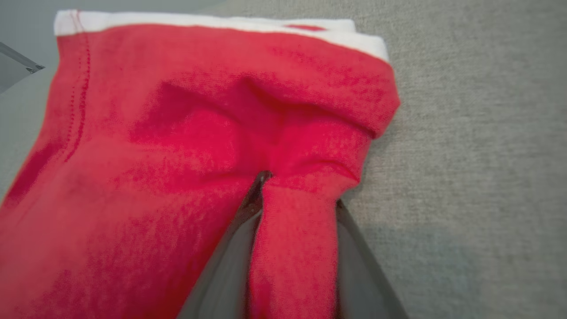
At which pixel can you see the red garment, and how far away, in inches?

(199, 133), 3.7 inches

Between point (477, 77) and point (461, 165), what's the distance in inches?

1.7 inches.

